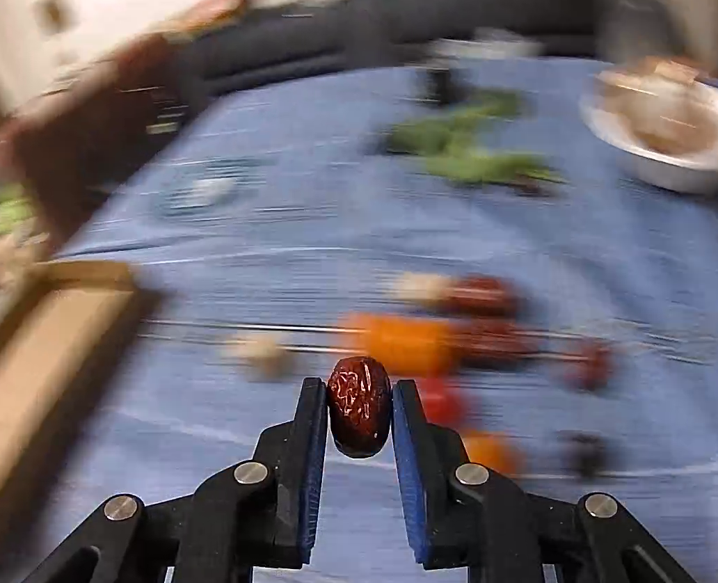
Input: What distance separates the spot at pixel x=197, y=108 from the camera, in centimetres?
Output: 156.1 centimetres
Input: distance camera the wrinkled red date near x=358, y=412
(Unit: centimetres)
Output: 11.0 centimetres
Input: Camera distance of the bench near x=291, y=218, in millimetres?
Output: 392 millimetres
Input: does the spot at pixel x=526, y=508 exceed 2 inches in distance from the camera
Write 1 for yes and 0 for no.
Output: 1
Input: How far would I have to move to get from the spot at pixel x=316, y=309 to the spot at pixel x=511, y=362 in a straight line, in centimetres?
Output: 14.0 centimetres
